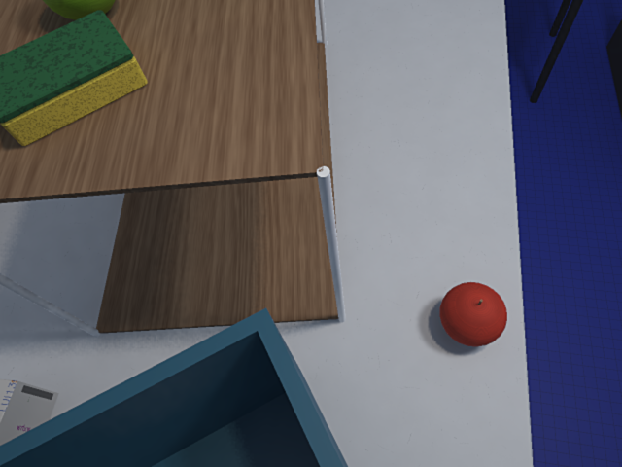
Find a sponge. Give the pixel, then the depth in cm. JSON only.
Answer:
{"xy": [65, 77], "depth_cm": 31.5}

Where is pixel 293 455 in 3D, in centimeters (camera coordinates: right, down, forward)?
(-1.8, 23.8, 47.9)

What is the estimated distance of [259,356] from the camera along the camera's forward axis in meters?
0.37

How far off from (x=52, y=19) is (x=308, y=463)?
1.640ft

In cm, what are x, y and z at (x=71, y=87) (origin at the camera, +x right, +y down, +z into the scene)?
(-16.9, -10.3, 31.5)

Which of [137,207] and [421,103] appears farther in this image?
[421,103]

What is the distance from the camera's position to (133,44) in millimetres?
375

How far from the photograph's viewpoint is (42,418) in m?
0.52

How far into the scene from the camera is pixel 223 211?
64.0 centimetres

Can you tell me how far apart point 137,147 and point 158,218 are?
34.5 cm

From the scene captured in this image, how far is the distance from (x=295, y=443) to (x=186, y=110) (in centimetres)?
36.2

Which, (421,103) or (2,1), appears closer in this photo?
(2,1)

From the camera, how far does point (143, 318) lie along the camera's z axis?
22.52 inches

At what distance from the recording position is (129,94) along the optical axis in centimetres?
34.5

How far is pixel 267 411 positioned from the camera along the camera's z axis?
0.50m

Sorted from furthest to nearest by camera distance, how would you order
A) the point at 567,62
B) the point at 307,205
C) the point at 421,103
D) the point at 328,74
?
the point at 567,62 > the point at 328,74 > the point at 421,103 > the point at 307,205

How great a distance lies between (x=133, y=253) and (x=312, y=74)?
0.41 metres

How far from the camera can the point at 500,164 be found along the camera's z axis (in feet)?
2.09
